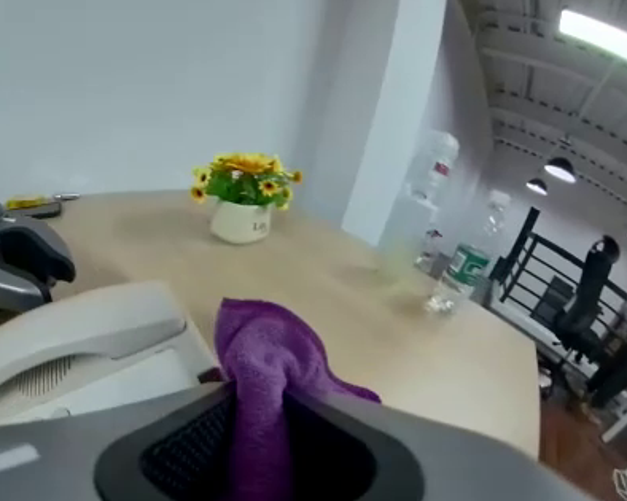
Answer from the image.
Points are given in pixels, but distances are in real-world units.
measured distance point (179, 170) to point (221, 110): 26.4 cm
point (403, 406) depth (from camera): 22.0 cm
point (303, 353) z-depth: 10.5 cm
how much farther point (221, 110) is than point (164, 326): 62.0 cm
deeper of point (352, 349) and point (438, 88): point (438, 88)
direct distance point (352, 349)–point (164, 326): 22.1 cm
